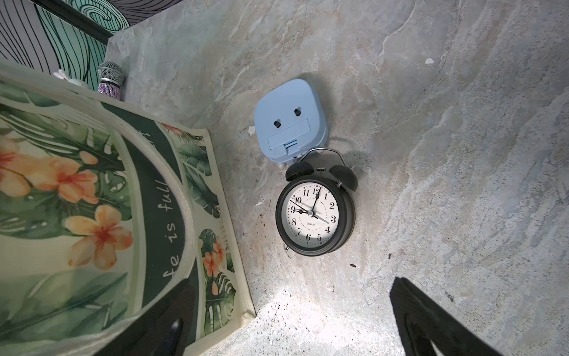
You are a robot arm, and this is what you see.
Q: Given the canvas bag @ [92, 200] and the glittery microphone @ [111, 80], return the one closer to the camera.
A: canvas bag
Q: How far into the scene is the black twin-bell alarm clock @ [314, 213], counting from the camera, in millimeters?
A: 228
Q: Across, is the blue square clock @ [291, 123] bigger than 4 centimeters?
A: Yes
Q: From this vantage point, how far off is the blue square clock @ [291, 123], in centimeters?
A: 25.5
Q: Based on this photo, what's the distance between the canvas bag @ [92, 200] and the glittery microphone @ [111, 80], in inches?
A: 19.3
